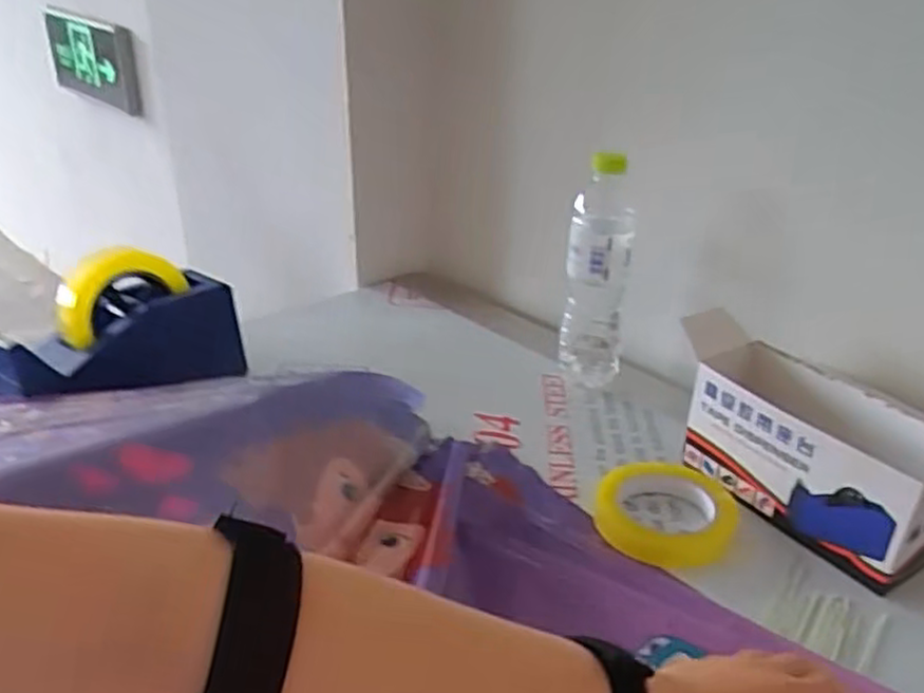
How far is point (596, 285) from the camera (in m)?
0.722
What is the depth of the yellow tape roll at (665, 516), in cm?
61.8
